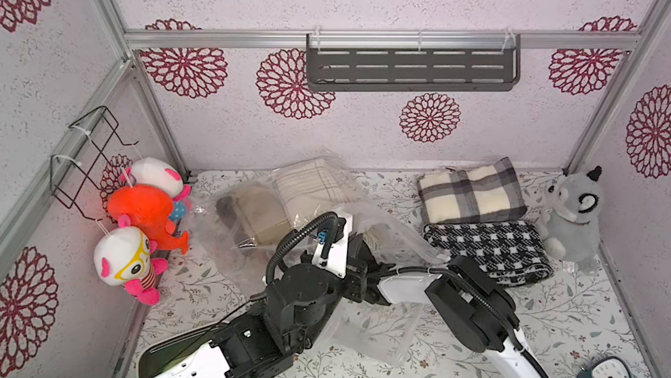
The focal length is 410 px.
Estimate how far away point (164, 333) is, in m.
0.919
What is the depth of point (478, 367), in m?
0.874
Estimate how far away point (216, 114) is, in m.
1.118
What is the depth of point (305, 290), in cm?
48.4
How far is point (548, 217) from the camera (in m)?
1.001
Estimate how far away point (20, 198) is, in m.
0.678
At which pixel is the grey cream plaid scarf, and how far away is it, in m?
(492, 190), 1.101 m
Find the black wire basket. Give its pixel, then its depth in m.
(77, 169), 0.766 m
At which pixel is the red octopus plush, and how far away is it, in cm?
(149, 210), 89.6 cm
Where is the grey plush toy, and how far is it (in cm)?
(568, 223), 96.2 cm
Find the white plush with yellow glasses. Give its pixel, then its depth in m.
(124, 257), 0.814 m
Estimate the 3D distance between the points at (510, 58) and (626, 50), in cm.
28.1
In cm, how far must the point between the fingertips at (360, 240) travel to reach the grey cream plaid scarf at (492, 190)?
55.7
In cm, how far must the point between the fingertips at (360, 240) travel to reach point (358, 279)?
11.3
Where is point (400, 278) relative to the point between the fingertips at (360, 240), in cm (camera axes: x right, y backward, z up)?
7.4, -7.0, -7.4
